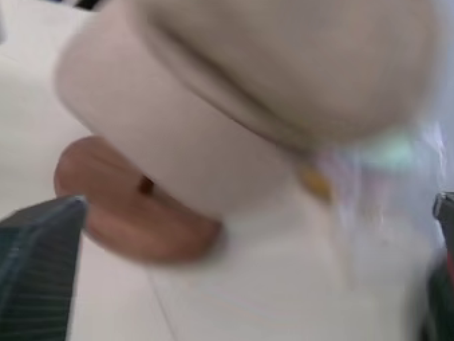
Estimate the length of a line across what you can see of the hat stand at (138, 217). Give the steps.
Physical span ~ 13.2 cm
Edge pixels: (59, 161), (197, 259)
Apparent span = sqrt((197 - 59)**2 + (259 - 161)**2) = 169 px
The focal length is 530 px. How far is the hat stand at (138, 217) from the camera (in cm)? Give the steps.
Depth = focal length * physical span / apparent span = 530 * 13.2 / 169 = 41.4 cm
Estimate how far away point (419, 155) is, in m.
0.618
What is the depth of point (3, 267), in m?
0.067
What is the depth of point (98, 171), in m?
0.427
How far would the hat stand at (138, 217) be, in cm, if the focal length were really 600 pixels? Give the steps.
Depth = focal length * physical span / apparent span = 600 * 13.2 / 169 = 46.9 cm
